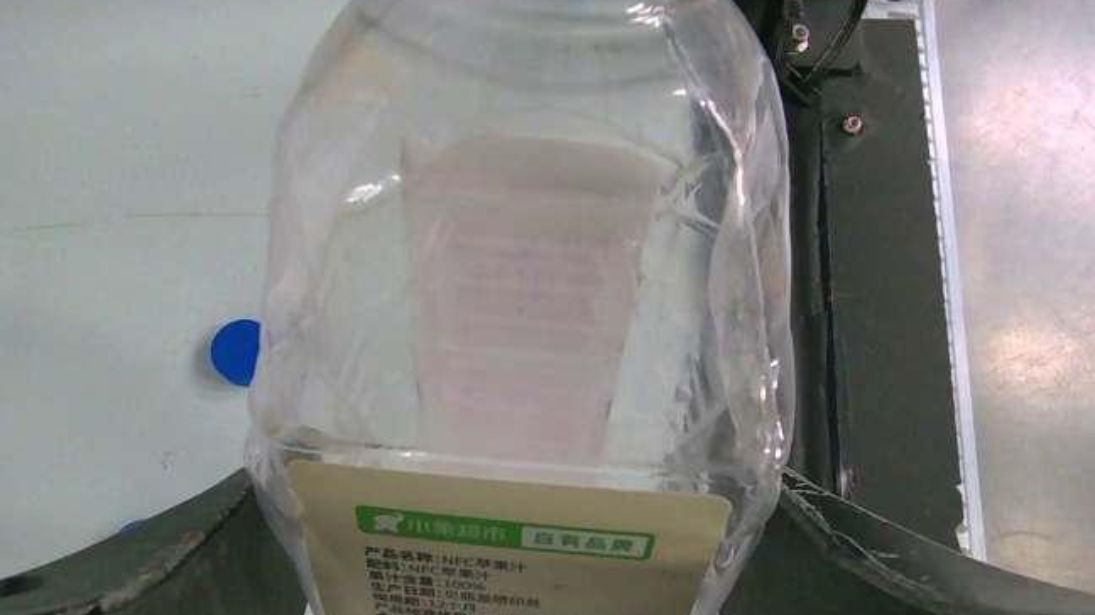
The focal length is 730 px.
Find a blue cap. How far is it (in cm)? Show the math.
Position in the image: (235, 340)
Endpoints: (234, 321), (234, 384)
Span in pixels = 384 - 321 = 63 px
Actual span ~ 2.9 cm
Depth = focal length * actual span / span in pixels = 730 * 2.9 / 63 = 33.6 cm
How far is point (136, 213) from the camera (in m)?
0.36
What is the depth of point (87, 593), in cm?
6.9
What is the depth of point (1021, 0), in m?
0.41
